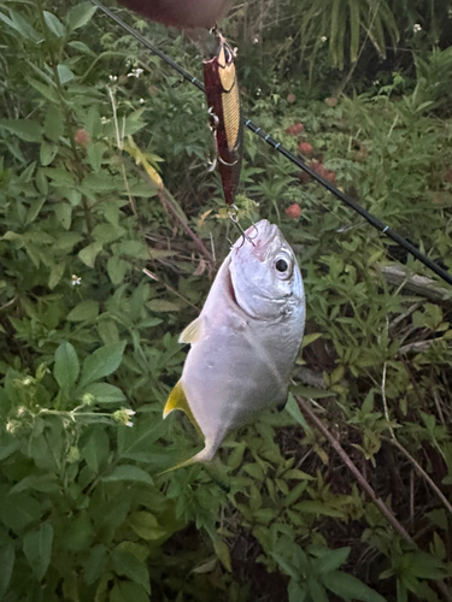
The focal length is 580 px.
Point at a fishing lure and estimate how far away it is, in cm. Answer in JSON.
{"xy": [224, 116], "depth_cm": 32.9}
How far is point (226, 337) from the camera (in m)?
0.388
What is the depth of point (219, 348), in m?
0.386
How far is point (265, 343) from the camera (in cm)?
38.6
